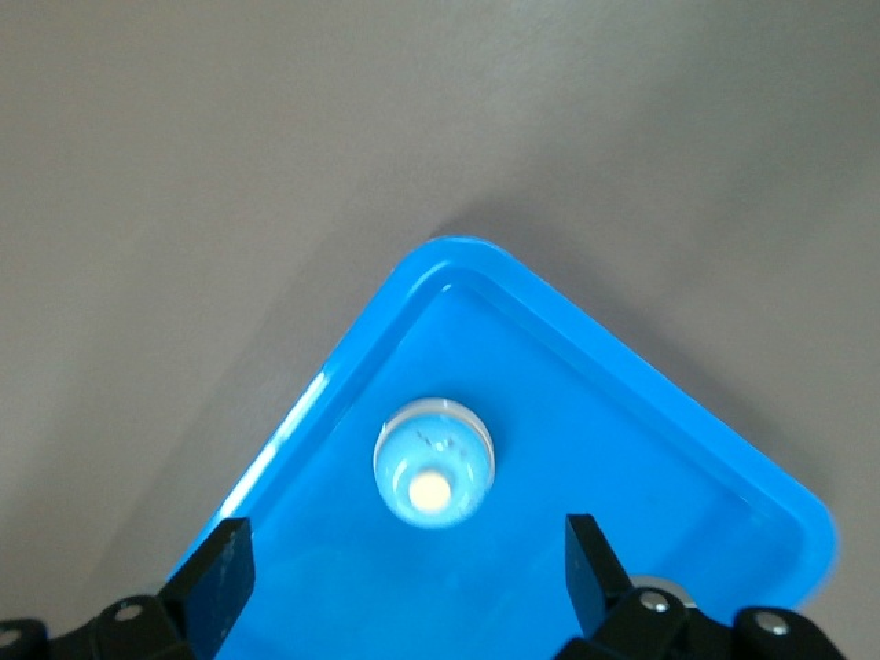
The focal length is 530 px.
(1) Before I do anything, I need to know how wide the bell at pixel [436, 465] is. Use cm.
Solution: ~6.1 cm
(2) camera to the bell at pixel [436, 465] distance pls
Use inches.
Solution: ~9.8 in
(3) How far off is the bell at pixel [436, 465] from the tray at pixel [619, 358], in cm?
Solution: ~9.9 cm
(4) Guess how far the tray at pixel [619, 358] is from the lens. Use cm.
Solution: ~24.8 cm
